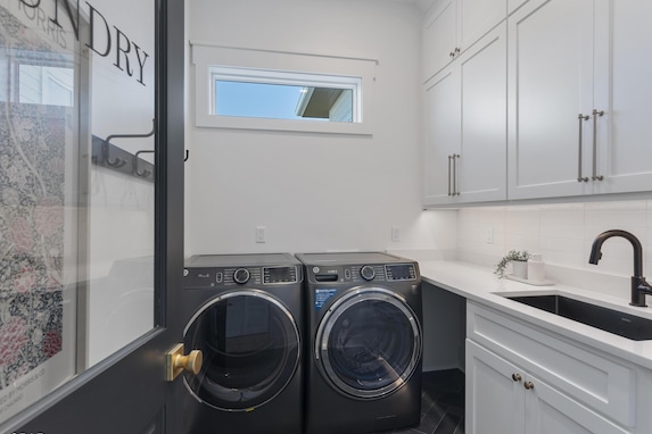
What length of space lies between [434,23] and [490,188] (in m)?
1.43

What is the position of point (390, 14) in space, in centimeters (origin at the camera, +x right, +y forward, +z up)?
(52, 261, 161)

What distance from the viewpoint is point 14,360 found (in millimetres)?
511

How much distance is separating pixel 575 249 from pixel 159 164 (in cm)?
199

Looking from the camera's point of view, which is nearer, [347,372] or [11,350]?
[11,350]

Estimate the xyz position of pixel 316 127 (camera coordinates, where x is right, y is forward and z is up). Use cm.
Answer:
(-7, 250, 68)

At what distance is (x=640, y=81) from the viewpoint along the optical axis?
1.10 metres

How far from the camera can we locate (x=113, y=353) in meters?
0.65

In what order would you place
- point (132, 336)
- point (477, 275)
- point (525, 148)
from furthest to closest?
point (477, 275) > point (525, 148) > point (132, 336)

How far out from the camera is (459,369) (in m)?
2.65

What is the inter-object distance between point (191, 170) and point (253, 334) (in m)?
1.24

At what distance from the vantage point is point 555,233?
6.09 feet

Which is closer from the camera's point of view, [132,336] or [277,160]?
[132,336]

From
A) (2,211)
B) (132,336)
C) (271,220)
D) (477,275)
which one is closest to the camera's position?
(2,211)

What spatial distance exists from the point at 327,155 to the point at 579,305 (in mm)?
1790

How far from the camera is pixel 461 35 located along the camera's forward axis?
2.10 metres

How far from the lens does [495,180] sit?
5.91 ft

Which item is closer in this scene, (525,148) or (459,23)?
(525,148)

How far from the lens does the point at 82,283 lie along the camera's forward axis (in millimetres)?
657

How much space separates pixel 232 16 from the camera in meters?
2.38

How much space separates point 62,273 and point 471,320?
1615mm

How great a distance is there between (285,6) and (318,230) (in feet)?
5.55

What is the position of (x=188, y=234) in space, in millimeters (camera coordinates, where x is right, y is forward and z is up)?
(-967, 2314, -124)
